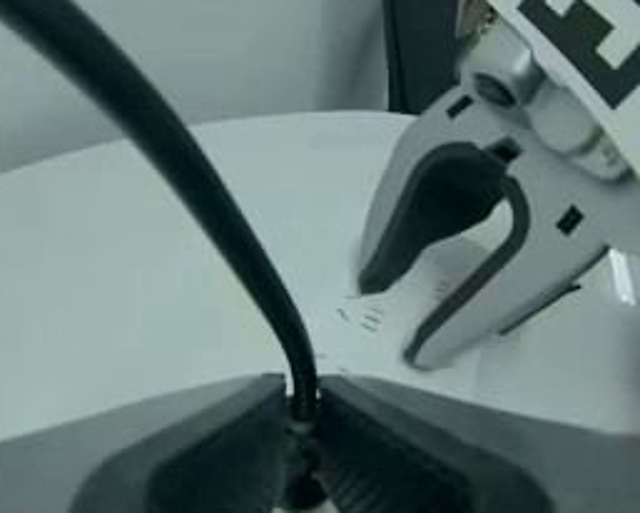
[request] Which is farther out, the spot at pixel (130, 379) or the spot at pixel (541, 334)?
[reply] spot at pixel (541, 334)
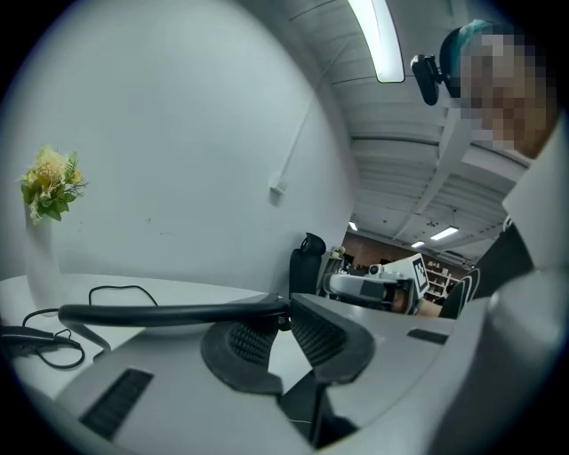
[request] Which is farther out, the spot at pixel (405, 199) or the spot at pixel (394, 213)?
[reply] spot at pixel (394, 213)
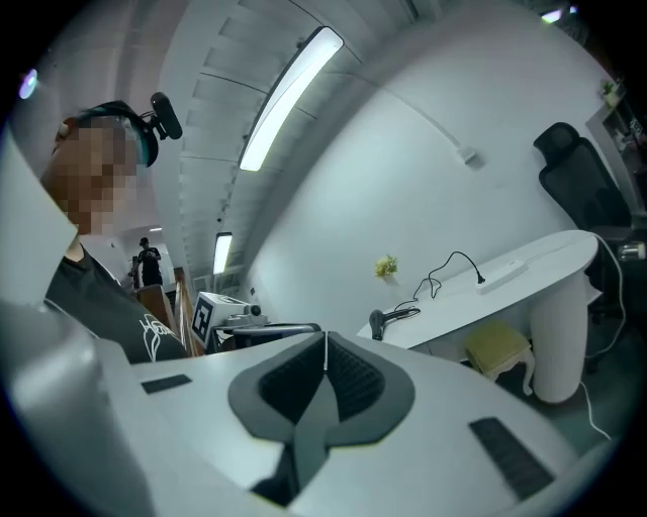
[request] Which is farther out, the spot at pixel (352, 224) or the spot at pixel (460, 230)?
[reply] spot at pixel (352, 224)
